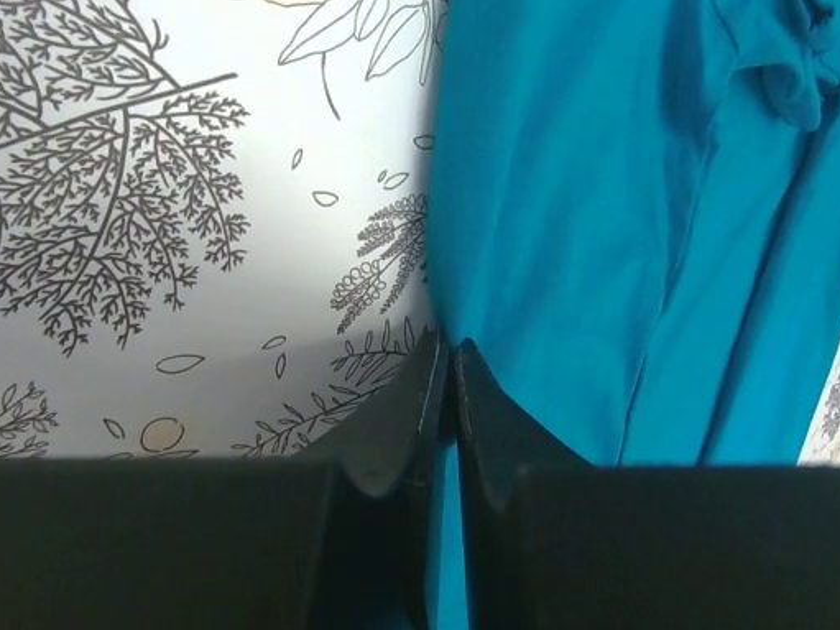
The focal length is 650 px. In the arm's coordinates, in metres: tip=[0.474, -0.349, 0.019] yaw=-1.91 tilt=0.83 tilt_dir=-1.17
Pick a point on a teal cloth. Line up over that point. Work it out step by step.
Teal cloth: at (683, 61)
Spot straight below the gripper: (441, 344)
Gap right in the image ≈ 0.074 m
Gap up in the image ≈ 0.062 m
Image right, in the arm's axes = (cos(yaw), sin(yaw)) = (cos(-1.91), sin(-1.91)) = (-0.333, -0.943)
Image up, in the arm's axes = (-sin(yaw), cos(yaw)) = (0.943, -0.333)
Move = gap right × image right + gap up × image up = 0.074 × (-0.333, -0.943) + 0.062 × (0.943, -0.333) = (0.034, -0.090) m
Goal = tip + move = (0.474, -0.349) + (0.034, -0.090) = (0.508, -0.439) m
Length of the move = √(0.034² + (-0.090)²) = 0.096 m
Lined up already (within 0.02 m)? 0.096 ≥ 0.02, so no
